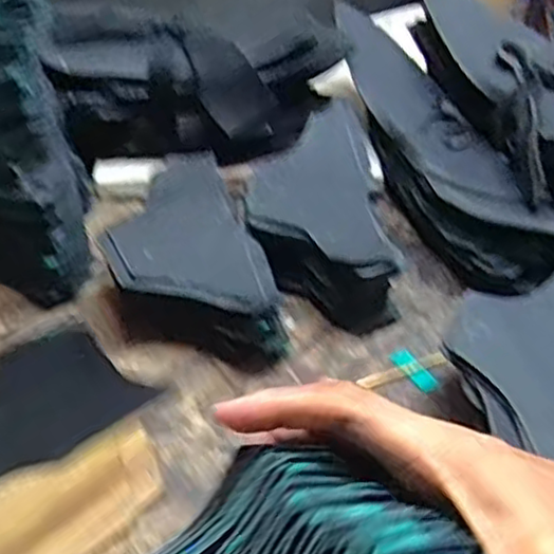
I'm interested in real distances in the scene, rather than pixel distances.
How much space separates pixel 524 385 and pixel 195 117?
305 millimetres

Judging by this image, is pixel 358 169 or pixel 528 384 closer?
pixel 528 384

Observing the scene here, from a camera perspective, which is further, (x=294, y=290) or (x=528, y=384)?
(x=294, y=290)

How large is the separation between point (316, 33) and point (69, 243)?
221mm

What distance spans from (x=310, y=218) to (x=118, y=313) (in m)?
0.146

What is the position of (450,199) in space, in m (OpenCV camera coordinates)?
(0.119, -0.053, 0.492)

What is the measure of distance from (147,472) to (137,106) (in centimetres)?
27.0

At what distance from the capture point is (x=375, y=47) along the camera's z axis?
0.571 meters

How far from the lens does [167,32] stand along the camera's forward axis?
20.85 inches

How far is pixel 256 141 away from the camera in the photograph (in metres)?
0.548

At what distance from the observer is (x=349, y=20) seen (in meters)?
0.572

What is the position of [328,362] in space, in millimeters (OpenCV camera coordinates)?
(34, 55, 476)

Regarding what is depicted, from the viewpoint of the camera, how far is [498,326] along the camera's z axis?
41.3 cm

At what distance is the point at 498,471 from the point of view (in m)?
0.243

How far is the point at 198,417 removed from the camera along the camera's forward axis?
44.7 cm

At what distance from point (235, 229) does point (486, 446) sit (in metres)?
0.264

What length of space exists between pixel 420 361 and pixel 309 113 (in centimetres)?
20.5

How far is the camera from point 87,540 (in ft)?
1.286

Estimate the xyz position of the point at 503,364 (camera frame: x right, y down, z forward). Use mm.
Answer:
(124, 47, 391)

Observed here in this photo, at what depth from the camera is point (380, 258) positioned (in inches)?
17.52
